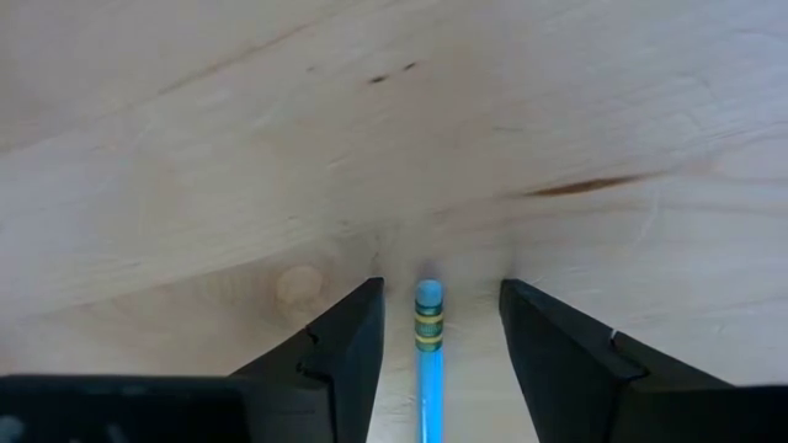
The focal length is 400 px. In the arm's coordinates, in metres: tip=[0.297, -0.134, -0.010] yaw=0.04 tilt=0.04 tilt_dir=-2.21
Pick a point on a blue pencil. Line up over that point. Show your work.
Blue pencil: pixel (429, 345)
Spot straight below the gripper: (434, 295)
Gap right in the image ≈ -0.001 m
Gap up in the image ≈ -0.014 m
Image right, in the arm's axes = (cos(yaw), sin(yaw)) = (cos(0.04), sin(0.04)) = (0.999, 0.040)
Image up, in the arm's axes = (-sin(yaw), cos(yaw)) = (-0.040, 0.999)
Move = gap right × image right + gap up × image up = -0.001 × (0.999, 0.040) + (-0.014) × (-0.040, 0.999) = (0.000, -0.014) m
Goal = tip + move = (0.297, -0.134) + (0.000, -0.014) = (0.297, -0.148) m
Length of the move = √(0.000² + (-0.014)²) = 0.014 m
Lined up before moving (within 0.02 m)? 0.014 < 0.02, so yes
